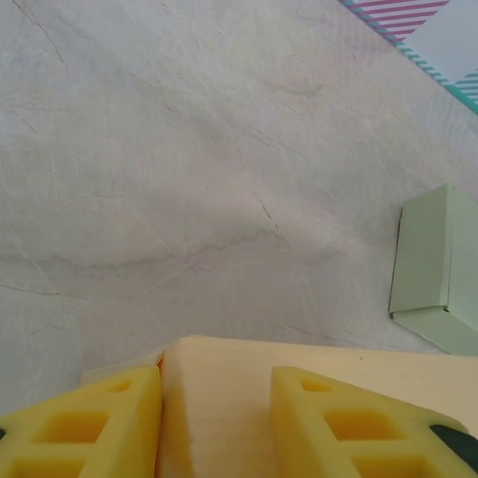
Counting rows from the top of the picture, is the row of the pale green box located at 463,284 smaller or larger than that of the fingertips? Smaller
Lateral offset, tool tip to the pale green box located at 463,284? 17 cm to the right
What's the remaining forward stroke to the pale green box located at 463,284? About 15 cm
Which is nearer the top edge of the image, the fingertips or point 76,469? The fingertips
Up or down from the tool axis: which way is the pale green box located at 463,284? Down
